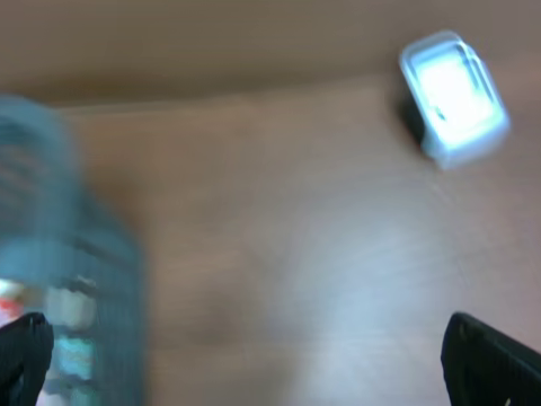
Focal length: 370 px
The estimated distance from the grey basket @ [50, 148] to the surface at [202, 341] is 313 mm.
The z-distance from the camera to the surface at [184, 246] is 523 mm.
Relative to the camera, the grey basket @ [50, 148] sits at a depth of 276 mm.
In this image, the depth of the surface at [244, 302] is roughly 491 mm.
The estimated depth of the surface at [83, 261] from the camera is 286 mm.
